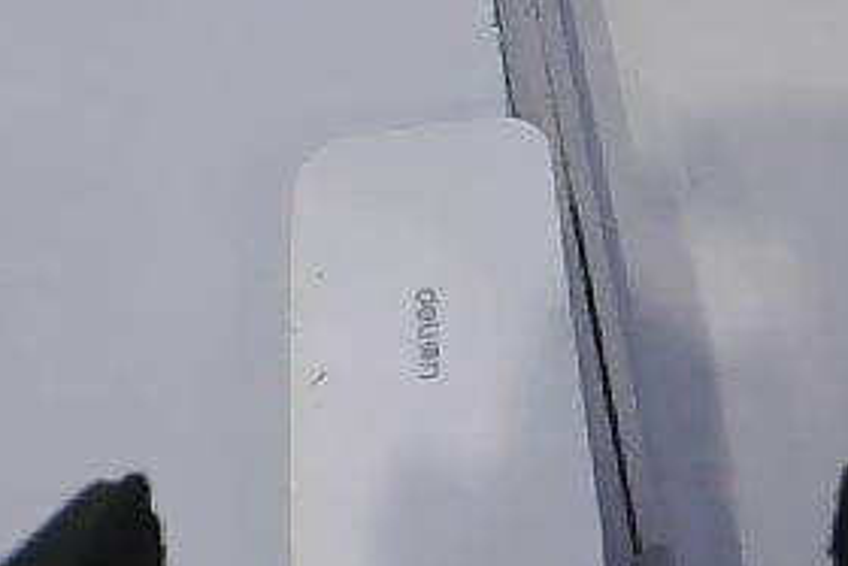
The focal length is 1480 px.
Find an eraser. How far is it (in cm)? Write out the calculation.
Pixel: (440, 394)
Opposite edges: (291, 419), (579, 381)
Apparent span = sqrt((579 - 291)**2 + (419 - 381)**2) = 290 px
True span ~ 5.7 cm
Distance = focal length * true span / apparent span = 1480 * 5.7 / 290 = 29.1 cm
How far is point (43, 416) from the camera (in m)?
0.335
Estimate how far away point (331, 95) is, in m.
0.380
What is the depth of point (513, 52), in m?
0.383
